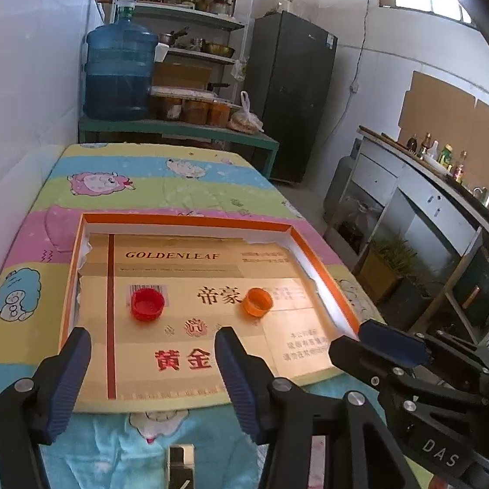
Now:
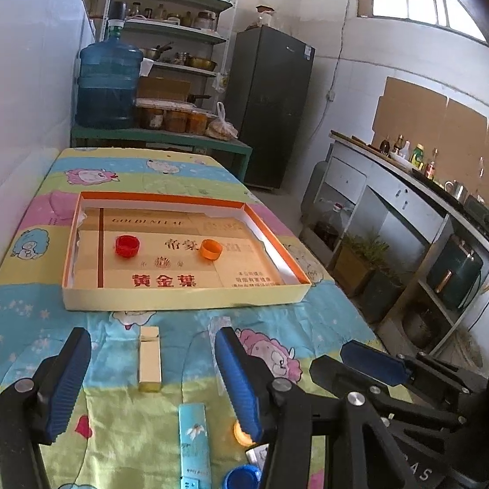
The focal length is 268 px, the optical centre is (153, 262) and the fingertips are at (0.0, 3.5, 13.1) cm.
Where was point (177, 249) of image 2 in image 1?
[214, 304]
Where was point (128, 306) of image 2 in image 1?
[151, 405]
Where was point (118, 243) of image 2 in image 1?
[136, 300]
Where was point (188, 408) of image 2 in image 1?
out of view
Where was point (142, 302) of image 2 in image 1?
[169, 400]
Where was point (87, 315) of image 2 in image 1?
[94, 421]
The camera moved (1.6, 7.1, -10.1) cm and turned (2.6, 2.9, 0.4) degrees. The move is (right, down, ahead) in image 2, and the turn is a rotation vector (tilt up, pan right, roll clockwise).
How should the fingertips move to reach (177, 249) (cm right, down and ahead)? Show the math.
Match in image 1: (214, 304)
Lens distortion: small
With the camera's turn undone = (214, 304) rotated by (-2.6, -2.9, -0.4) degrees = (201, 316)
Parallax in y = 316 - 249 = 67 px
Pixels from centre = 316 - 262 = 54 px
Depth = (focal length * move down - pixels from centre * move ahead) / parallax = (268 * 7.1 - 54 * (-10.1)) / 67 = (1902.8 - (-545.4)) / 67 = 2448.2 / 67 = 36.5 cm
Right of the camera = (x - centre x) * depth / focal length = (177 - 153) * 36.5 / 268 = 3.3 cm
Down from the camera = (y - centre y) * depth / focal length = (249 - 262) * 36.5 / 268 = -1.8 cm
From the fingertips = (right, down, depth) - fingertips = (3.3, -1.8, 36.5) - (0.0, 3.5, 13.1) = (3.3, -5.3, 23.4) cm
Is that point where the fingertips would close? no
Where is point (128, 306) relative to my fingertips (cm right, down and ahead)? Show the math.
Match in image 1: (151, 405)
Lens distortion: too large to triangulate
Depth by eye: about 27.0 cm
Right of the camera = (x - centre x) * depth / focal length = (128 - 153) * 27.0 / 268 = -2.5 cm
Down from the camera = (y - centre y) * depth / focal length = (306 - 262) * 27.0 / 268 = 4.4 cm
From the fingertips = (right, down, depth) - fingertips = (-2.5, 4.4, 27.0) - (0.0, 3.5, 13.1) = (-2.5, 0.9, 13.9) cm
Is that point where the fingertips would close? no
